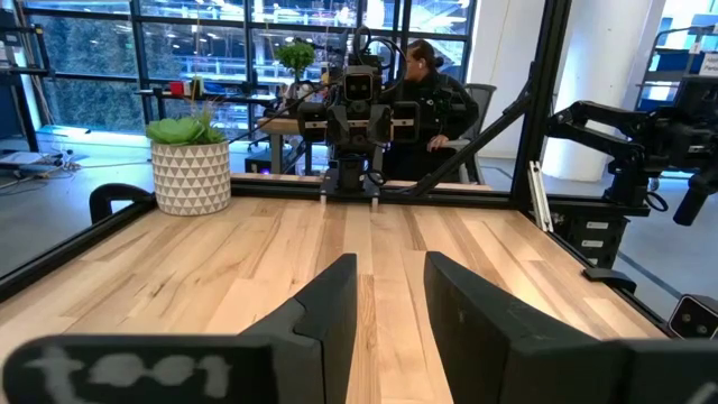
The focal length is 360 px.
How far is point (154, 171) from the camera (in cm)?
64.5
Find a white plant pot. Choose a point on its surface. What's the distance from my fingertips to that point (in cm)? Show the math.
Where the fingertips would meet: at (394, 269), depth ≈ 11.0 cm
White plant pot: at (191, 167), depth ≈ 62.7 cm
Ahead = object depth - fingertip depth = 62.7 - 11.0 = 51.7 cm
Right of the fingertips ≈ -30.4 cm
Down from the fingertips ≈ -8.5 cm
Straight-line distance = √(ahead² + right² + down²) = √(51.7² + (-30.4)² + (-8.5)²) = 60.6 cm
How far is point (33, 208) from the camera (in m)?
2.716
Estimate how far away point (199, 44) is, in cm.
383.6
